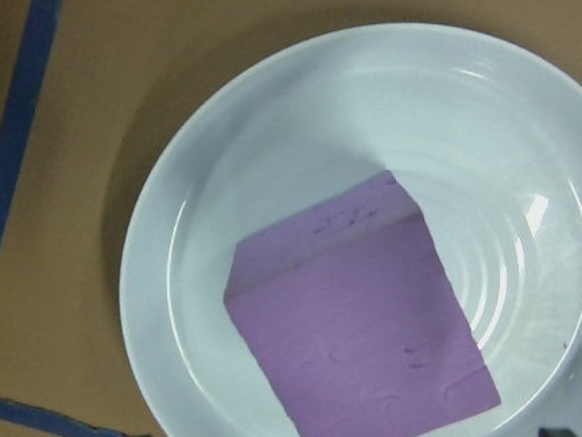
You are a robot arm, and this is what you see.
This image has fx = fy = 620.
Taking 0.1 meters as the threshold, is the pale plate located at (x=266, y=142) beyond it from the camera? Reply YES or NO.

YES

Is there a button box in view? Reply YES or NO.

NO

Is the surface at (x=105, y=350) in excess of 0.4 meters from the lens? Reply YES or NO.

NO

